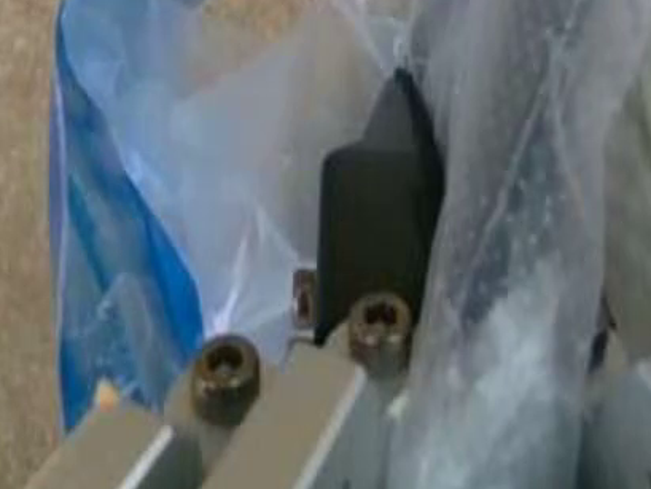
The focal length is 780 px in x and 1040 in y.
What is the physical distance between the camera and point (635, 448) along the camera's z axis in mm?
90

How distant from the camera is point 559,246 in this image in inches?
3.83

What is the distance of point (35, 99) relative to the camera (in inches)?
17.21

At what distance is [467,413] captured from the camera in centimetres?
9.6

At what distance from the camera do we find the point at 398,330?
0.10 metres

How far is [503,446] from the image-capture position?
0.314ft
